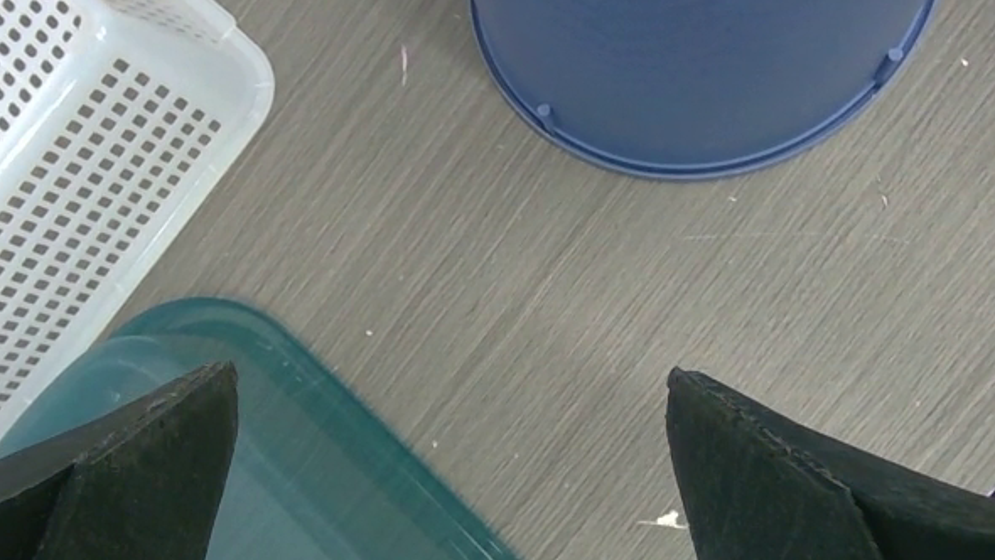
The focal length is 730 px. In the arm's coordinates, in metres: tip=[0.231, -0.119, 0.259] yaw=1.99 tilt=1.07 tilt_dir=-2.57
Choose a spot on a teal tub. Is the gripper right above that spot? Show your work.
Teal tub: at (304, 557)
Spot straight below the gripper: (581, 402)
Error right in the picture: about -0.116 m
Error up in the picture: about -0.070 m
Picture right, in the arm's axes = (cos(yaw), sin(yaw)) = (cos(1.99), sin(1.99)) = (-0.407, 0.913)
Picture up, in the arm's axes = (-sin(yaw), cos(yaw)) = (-0.913, -0.407)
Move = error right * picture right + error up * picture up = -0.116 * (-0.407, 0.913) + (-0.070) * (-0.913, -0.407) = (0.111, -0.077) m
New position = tip + move = (0.231, -0.119) + (0.111, -0.077) = (0.342, -0.196) m
Length of the move = sqrt(0.111^2 + (-0.077)^2) = 0.135 m
Lined up (within 0.02 m)? 0.135 >= 0.02, so no
